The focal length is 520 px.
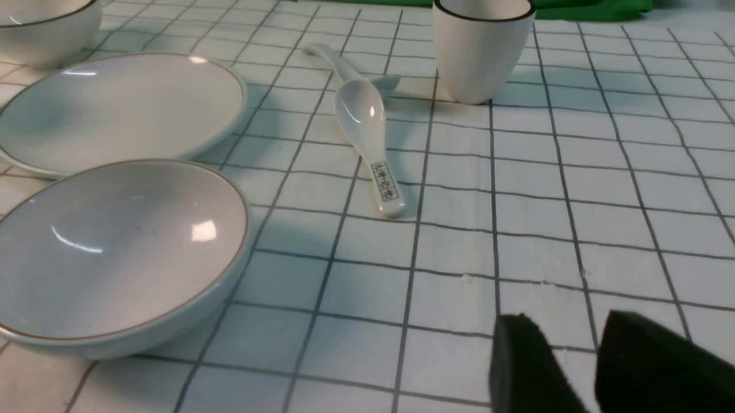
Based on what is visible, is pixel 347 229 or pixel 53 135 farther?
pixel 53 135

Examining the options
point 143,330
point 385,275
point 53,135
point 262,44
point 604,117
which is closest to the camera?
point 143,330

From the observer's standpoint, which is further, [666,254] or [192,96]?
[192,96]

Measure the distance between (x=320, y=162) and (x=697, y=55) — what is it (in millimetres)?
405

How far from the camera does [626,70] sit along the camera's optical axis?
0.49 meters

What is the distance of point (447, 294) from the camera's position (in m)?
0.29

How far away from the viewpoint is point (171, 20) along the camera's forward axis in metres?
0.57

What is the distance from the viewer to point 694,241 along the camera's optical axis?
0.32 metres

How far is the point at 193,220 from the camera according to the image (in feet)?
1.03

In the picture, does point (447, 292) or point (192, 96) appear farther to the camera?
point (192, 96)

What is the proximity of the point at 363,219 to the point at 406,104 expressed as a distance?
0.498 ft

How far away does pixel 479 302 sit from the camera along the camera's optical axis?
0.28 metres

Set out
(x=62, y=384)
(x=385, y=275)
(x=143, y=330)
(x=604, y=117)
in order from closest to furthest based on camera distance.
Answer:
(x=143, y=330) < (x=62, y=384) < (x=385, y=275) < (x=604, y=117)

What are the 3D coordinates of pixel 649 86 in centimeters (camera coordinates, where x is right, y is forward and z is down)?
(24.4, 47.1, -11.6)

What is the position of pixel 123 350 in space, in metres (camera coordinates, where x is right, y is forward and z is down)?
(-0.108, 0.221, 0.057)

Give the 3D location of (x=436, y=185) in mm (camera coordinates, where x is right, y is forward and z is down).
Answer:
(40, 360, -21)

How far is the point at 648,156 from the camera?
15.29 inches

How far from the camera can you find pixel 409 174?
1.211ft

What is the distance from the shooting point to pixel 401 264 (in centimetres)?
30.5

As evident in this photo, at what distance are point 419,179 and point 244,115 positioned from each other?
147 millimetres

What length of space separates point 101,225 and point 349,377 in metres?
0.18

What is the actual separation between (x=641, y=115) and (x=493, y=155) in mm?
145

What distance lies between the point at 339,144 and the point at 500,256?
0.511 feet
